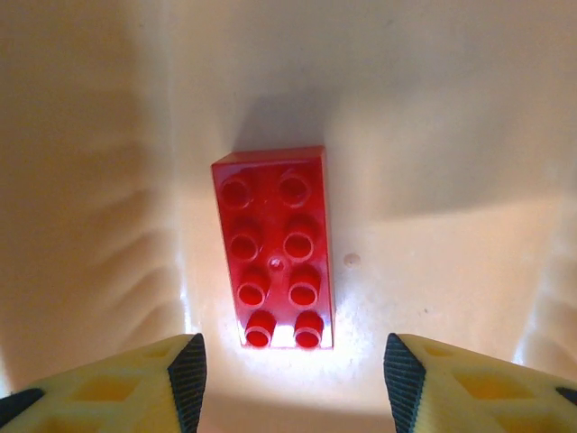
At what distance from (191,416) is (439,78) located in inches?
4.37

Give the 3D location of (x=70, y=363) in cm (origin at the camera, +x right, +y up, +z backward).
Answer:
(-5.8, -3.8, -9.2)

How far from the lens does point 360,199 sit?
0.385 ft

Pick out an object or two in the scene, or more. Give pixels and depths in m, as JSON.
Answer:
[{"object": "red lego", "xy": [275, 248], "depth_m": 0.106}, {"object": "bin floor", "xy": [442, 135], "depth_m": 0.107}]

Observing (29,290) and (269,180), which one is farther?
(269,180)

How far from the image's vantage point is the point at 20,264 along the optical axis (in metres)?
0.07

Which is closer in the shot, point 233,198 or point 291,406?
point 233,198

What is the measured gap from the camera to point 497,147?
10.6 cm

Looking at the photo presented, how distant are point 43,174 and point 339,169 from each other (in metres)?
0.08

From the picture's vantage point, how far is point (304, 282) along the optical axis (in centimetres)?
10.6

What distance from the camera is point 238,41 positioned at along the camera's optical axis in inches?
4.11

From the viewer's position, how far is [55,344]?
8.7cm

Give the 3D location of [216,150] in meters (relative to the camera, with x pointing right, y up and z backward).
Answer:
(-0.024, 0.023, -0.117)

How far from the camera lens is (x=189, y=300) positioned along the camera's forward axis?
5.52 inches

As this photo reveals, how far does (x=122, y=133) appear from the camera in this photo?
10.1cm

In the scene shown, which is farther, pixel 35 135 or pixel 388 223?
pixel 388 223

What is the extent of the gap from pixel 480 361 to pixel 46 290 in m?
0.10

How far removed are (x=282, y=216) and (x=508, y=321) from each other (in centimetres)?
9.2
